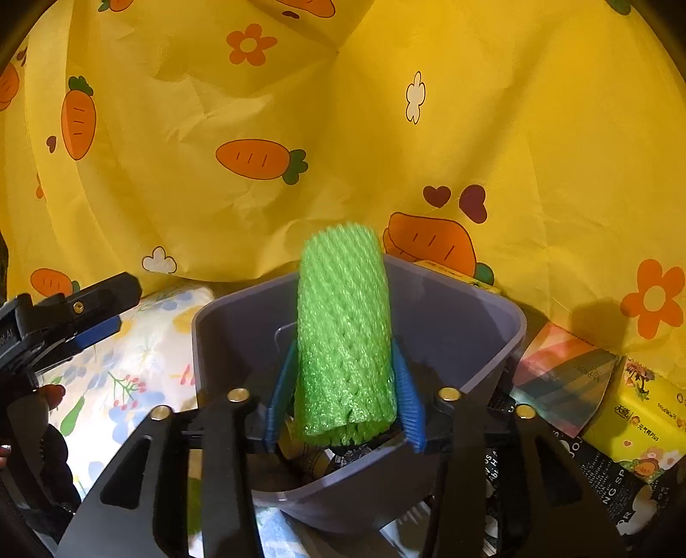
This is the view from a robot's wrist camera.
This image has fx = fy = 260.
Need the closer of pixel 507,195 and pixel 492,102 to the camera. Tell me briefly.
Between pixel 507,195 and pixel 492,102, the one that comes first in depth is pixel 492,102.
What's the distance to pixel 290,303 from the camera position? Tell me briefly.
From where the picture was taken, pixel 290,303 is about 30.9 cm away.
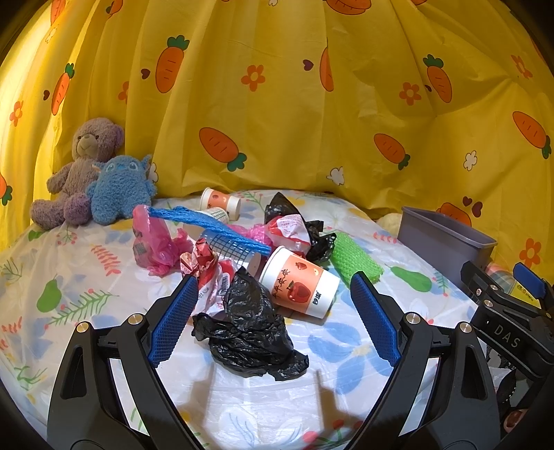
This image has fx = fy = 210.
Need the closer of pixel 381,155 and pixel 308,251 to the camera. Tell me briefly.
Between pixel 381,155 and pixel 308,251, the one that comes first in depth is pixel 308,251.
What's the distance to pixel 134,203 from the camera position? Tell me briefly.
From where the picture was taken, pixel 134,203 is about 42.7 cm away.
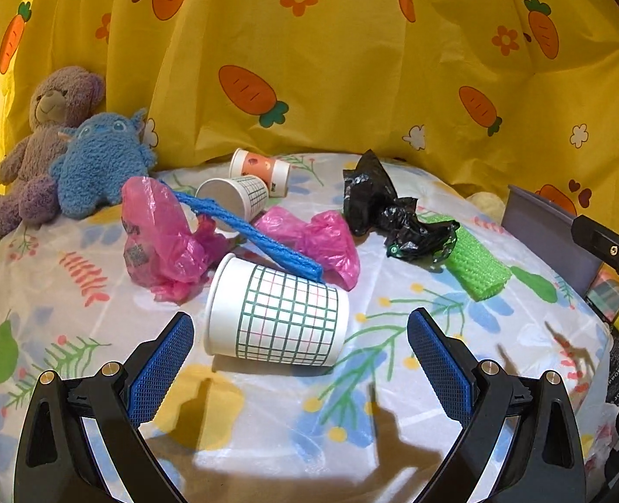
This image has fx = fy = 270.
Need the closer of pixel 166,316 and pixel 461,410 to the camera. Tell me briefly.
Between pixel 166,316 and pixel 461,410, the one that comes first in depth is pixel 461,410.
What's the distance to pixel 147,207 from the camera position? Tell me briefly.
From where the picture was taken, pixel 147,207 is about 16.8 cm away.
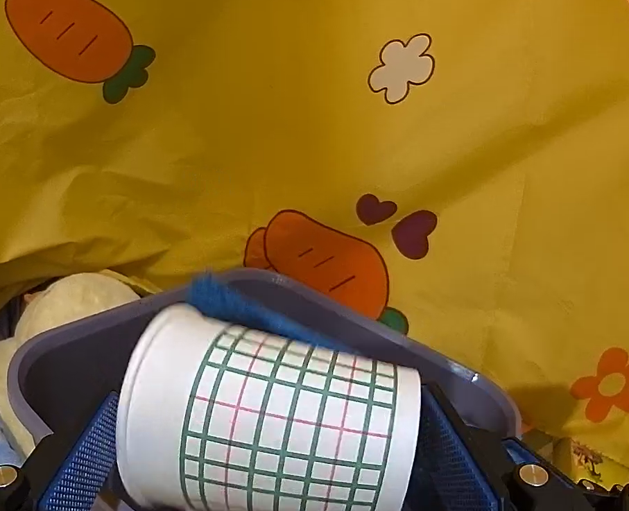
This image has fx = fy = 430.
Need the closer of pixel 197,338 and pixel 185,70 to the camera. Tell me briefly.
Between pixel 197,338 and pixel 185,70, the one that comes first in depth is pixel 197,338.
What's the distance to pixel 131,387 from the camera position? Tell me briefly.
From where the picture was taken, pixel 131,387 is about 9.3 cm away.
